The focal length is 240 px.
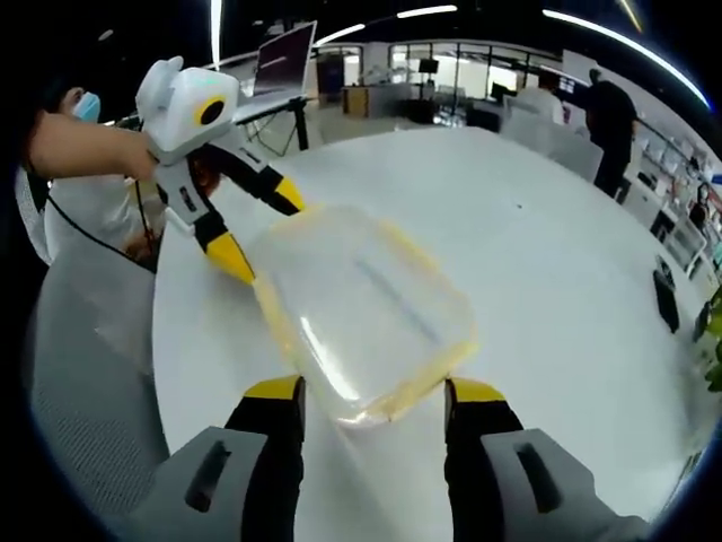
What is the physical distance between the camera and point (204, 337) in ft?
0.653

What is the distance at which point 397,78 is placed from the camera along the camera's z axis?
391.6 cm

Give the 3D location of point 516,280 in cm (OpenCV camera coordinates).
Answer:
(16.8, 0.7, 24.2)

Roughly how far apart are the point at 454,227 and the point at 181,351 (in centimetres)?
36.8

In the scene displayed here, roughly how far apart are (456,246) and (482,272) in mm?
49

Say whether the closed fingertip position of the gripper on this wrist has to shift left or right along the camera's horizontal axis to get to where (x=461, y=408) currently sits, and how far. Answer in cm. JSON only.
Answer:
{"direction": "right", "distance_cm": 2.4}

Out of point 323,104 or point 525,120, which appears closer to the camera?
point 525,120

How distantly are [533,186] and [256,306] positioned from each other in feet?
1.875

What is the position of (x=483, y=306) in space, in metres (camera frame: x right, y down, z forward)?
(0.112, 0.032, 0.220)

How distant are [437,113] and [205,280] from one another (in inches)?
211.22

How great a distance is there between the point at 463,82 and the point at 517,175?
531.2cm

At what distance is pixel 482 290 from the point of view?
0.234m

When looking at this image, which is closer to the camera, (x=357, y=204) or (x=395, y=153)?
(x=357, y=204)

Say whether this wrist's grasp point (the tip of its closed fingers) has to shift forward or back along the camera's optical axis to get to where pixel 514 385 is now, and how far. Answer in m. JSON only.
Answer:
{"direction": "forward", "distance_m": 0.035}

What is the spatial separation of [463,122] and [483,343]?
4979 millimetres

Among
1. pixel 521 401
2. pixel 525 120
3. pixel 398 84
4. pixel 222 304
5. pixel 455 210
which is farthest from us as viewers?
pixel 398 84

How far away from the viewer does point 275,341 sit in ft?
0.656

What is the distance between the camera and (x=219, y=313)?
219mm

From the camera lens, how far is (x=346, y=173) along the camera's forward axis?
1.429 ft

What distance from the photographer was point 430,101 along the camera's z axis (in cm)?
396.6

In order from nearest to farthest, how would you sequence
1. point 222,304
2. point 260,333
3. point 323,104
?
point 260,333
point 222,304
point 323,104

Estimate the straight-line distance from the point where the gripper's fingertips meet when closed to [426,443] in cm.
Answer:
7.5

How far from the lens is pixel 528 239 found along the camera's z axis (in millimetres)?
293

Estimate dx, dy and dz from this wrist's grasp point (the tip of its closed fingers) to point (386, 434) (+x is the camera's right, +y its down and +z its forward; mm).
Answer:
(0, 61, 19)

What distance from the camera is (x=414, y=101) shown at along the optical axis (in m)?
3.980

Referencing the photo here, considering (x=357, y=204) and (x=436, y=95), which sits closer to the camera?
(x=357, y=204)

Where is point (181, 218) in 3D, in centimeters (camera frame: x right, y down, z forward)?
(-13.9, -4.1, 13.0)
